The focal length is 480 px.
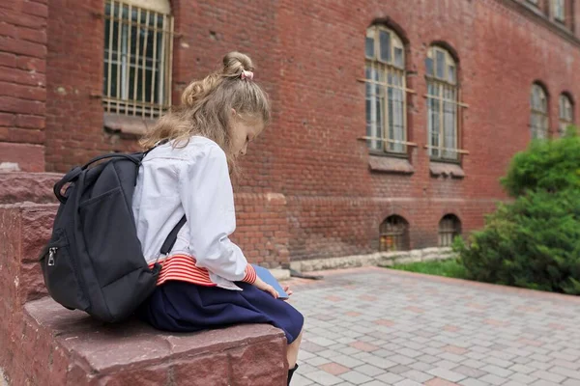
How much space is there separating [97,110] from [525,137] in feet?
36.8

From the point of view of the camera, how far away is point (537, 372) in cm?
334

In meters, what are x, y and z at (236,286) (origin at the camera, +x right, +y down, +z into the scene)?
(-0.19, 0.34, 1.74)

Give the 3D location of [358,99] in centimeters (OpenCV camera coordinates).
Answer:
(120, -165, 845)

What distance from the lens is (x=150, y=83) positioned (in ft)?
20.0

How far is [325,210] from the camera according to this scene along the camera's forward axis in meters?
7.75

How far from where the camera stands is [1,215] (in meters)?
2.78

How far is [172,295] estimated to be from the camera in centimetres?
162

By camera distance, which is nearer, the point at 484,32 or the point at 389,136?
the point at 389,136

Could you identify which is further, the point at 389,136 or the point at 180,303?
the point at 389,136

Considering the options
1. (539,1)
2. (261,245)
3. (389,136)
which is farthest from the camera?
(539,1)

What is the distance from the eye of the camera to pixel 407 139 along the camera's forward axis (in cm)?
963

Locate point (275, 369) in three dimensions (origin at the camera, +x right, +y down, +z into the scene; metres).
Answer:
(-0.05, 0.63, 1.70)

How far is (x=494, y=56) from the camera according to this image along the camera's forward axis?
11742 mm

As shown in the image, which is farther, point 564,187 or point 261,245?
point 564,187

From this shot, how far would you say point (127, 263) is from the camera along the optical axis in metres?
1.49

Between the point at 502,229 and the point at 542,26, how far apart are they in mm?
9324

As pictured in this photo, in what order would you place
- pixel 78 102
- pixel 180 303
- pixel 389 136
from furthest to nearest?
pixel 389 136, pixel 78 102, pixel 180 303

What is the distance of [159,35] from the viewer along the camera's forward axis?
20.3ft

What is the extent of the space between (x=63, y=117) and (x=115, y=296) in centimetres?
437

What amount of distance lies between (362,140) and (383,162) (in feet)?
2.27

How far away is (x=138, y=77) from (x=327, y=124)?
316 cm

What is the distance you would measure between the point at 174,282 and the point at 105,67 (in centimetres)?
488
